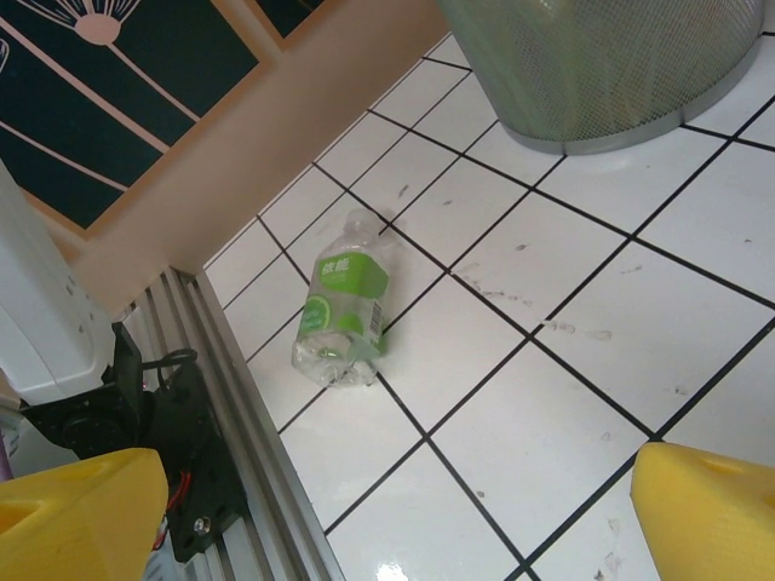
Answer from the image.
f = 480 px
L/R offset from the gripper to the green-labelled bottle: 1.4 in left
TCP advance needed to reach the green-labelled bottle: 10.2 in
